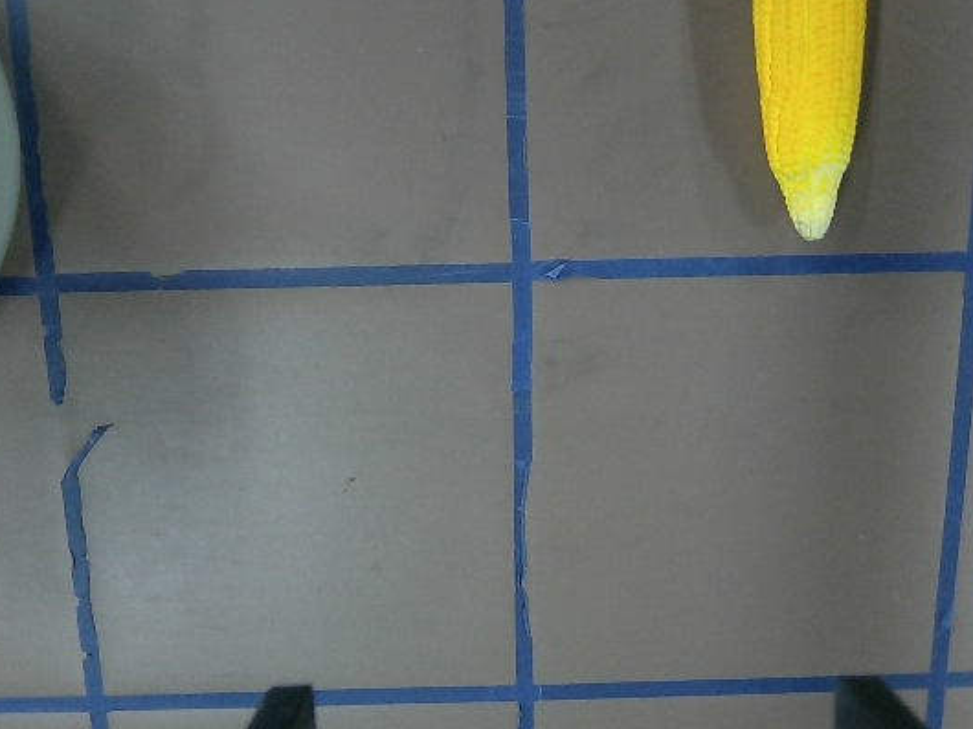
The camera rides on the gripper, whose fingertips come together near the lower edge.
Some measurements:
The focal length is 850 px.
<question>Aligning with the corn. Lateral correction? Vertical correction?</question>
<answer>Right by 12 centimetres / up by 17 centimetres</answer>
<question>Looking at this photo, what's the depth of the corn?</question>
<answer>38 centimetres</answer>
